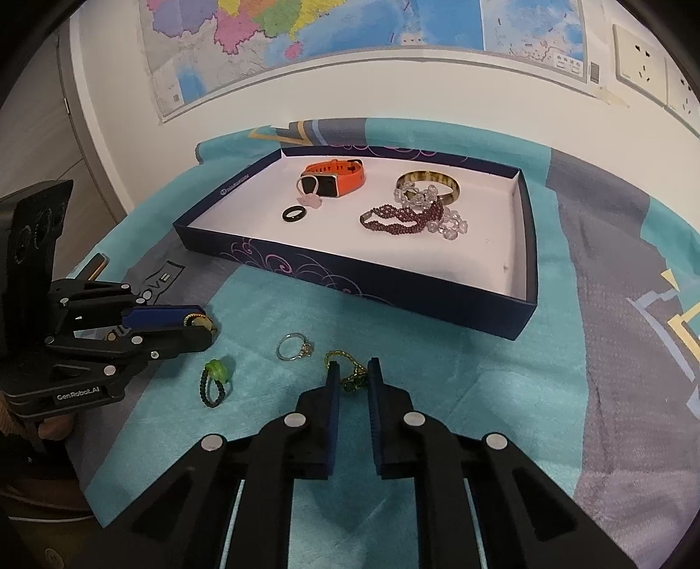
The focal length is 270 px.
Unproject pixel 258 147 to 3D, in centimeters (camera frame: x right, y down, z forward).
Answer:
(-17.3, -29.1, 42.0)

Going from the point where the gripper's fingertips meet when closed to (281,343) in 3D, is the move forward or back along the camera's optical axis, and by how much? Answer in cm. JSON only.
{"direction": "forward", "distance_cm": 2.0}

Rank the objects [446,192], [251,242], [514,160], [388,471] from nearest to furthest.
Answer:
[388,471] < [251,242] < [446,192] < [514,160]

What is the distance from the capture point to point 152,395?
134 millimetres

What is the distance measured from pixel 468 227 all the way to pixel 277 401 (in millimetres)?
185

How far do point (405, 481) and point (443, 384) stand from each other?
50mm

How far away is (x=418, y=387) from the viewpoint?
12.2 centimetres

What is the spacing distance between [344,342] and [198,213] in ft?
0.70

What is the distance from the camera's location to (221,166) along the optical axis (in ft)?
1.37

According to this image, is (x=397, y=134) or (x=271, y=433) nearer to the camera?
(x=271, y=433)

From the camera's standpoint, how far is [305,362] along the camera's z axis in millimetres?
140

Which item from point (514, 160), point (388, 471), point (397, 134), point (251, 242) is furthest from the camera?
point (397, 134)

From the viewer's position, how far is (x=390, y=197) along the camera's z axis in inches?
9.26

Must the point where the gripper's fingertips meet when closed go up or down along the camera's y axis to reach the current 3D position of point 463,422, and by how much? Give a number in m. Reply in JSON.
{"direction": "down", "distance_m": 0.019}

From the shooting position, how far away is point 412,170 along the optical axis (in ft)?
0.84

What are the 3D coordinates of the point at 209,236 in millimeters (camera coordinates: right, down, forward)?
(-116, -54, 193)

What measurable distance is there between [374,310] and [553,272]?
0.451ft

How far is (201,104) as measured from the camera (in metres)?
0.41

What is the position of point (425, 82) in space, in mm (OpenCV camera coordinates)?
(96, -285, 250)

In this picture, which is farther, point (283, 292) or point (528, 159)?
point (528, 159)

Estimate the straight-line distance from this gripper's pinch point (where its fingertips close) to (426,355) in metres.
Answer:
0.04

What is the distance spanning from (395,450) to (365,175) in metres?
0.27

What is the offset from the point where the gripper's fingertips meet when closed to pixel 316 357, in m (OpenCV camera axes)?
(-0.020, -0.007, 0.012)

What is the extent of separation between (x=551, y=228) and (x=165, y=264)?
14.74 inches

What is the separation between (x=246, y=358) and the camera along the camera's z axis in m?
0.15

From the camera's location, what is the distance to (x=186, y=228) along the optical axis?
0.665 feet
